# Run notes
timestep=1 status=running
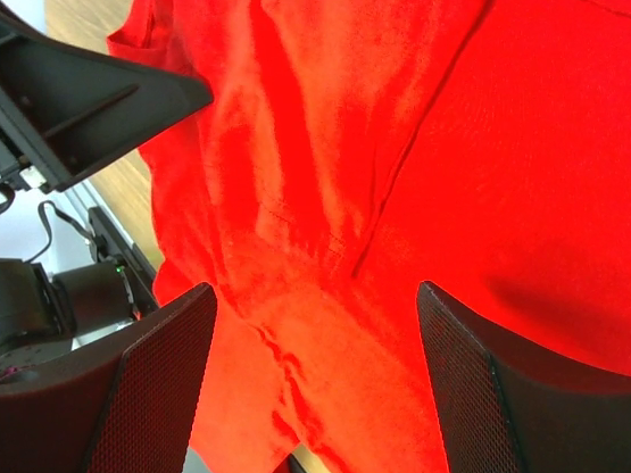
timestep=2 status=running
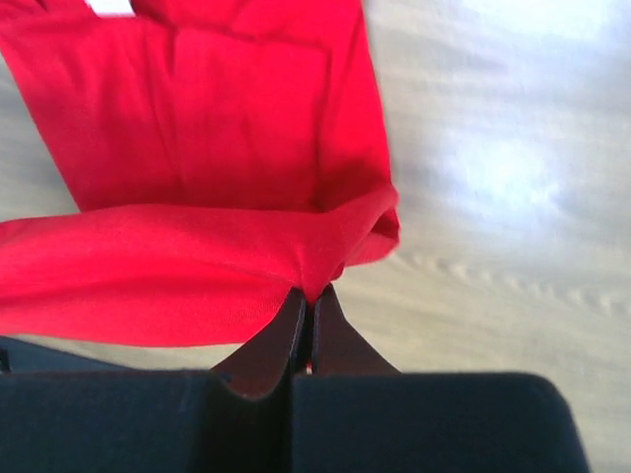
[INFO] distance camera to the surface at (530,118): 262 mm
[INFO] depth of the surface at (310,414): 32 mm
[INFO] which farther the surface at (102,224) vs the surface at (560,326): the surface at (560,326)
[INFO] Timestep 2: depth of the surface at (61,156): 314 mm
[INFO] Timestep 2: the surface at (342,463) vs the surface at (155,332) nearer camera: the surface at (342,463)
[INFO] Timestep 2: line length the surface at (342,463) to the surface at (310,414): 4 mm
